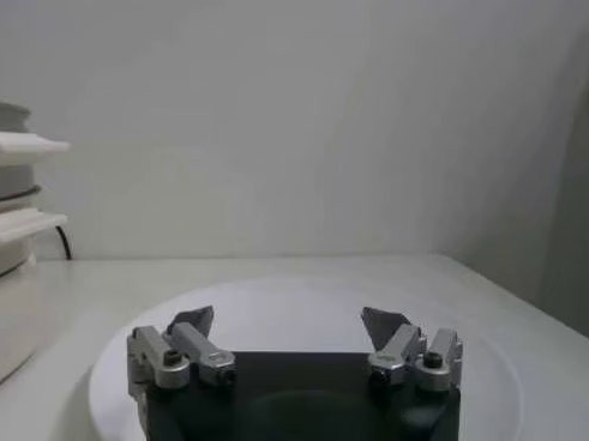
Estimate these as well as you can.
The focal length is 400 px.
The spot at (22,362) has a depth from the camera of 12.7 inches.
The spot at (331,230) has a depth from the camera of 25.6 inches.
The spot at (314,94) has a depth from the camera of 23.8 inches.
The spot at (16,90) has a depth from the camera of 22.4 inches.
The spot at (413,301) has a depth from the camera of 15.9 inches.
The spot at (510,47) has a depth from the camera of 24.7 inches.
